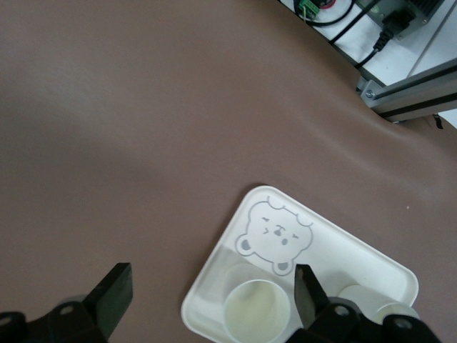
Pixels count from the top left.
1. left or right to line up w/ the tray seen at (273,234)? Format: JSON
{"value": "right"}
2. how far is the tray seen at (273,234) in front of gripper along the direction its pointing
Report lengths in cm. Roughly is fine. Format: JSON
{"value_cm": 22}
